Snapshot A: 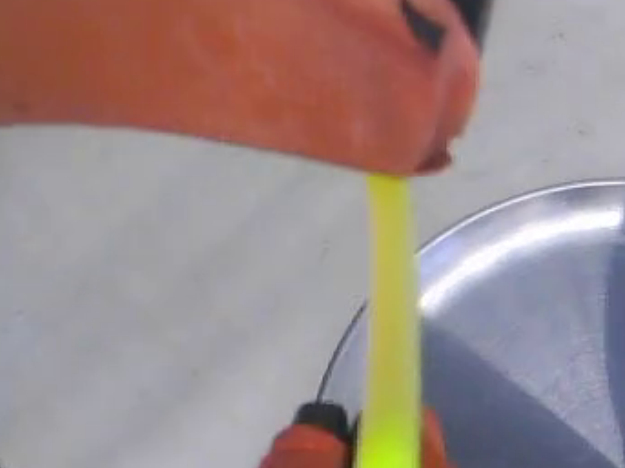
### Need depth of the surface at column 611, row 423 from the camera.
36.3 cm

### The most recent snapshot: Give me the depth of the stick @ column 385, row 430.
10.0 cm

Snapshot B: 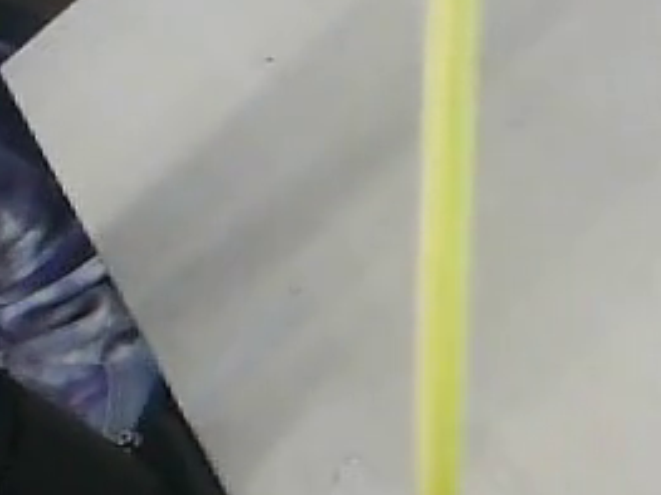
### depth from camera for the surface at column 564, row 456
41.8 cm

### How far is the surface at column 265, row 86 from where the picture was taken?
65.6 cm

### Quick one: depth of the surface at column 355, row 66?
62.2 cm

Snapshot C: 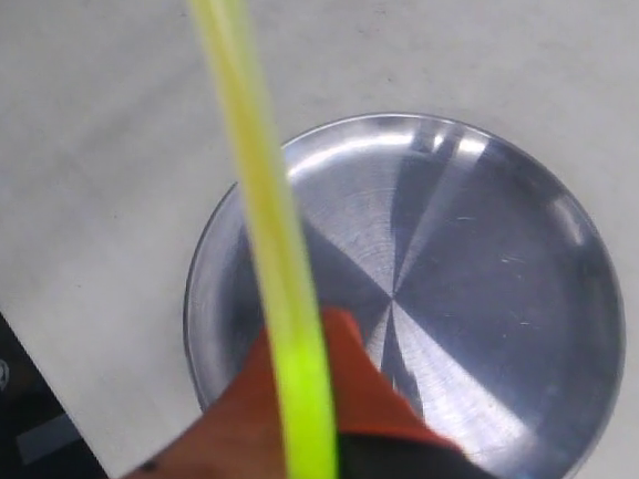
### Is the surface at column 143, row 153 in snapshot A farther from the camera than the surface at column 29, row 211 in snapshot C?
yep

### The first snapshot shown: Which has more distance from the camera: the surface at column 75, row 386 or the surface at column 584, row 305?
the surface at column 75, row 386

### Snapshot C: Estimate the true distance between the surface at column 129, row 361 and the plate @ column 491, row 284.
23.0 cm

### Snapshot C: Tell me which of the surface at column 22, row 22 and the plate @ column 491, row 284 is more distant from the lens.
the surface at column 22, row 22

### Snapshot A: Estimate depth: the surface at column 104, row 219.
51.2 cm

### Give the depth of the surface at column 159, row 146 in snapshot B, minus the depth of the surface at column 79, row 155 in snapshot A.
14.0 cm

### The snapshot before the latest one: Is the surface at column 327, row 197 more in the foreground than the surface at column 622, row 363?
nope

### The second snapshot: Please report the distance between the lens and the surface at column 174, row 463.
50.7 cm

